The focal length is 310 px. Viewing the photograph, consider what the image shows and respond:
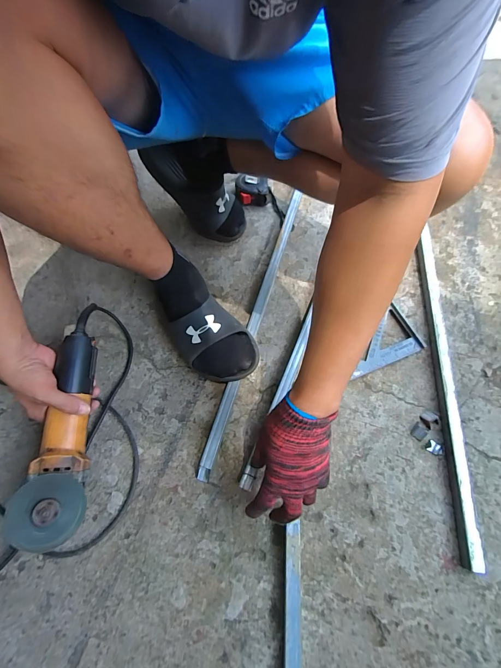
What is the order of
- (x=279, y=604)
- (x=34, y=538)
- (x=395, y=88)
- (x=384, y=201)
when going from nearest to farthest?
1. (x=395, y=88)
2. (x=384, y=201)
3. (x=34, y=538)
4. (x=279, y=604)

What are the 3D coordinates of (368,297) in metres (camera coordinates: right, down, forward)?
(0.112, -0.035, 0.291)

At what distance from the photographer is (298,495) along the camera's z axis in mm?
377

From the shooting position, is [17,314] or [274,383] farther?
[274,383]

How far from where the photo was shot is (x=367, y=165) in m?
0.25

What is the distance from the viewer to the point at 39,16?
0.582 feet

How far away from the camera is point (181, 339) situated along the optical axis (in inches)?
20.19

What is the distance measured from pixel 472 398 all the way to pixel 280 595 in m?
0.43

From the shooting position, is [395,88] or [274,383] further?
[274,383]

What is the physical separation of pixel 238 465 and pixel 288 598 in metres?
0.17

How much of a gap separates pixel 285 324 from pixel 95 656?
0.53 metres

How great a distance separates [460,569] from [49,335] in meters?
0.75

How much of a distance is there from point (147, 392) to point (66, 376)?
128mm

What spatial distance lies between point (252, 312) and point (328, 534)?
37.0cm

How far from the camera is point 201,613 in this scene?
397 millimetres

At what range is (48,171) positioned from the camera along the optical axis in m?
0.22

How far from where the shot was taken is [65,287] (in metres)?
0.62

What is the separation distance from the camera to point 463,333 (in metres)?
0.58

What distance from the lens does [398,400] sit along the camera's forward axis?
0.53 m

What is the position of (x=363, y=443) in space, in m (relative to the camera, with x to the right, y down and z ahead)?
(0.182, 0.177, 0.493)

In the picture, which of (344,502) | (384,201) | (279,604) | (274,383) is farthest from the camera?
(274,383)

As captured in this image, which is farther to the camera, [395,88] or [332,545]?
[332,545]

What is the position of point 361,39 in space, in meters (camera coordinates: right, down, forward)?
(0.072, -0.192, 0.199)
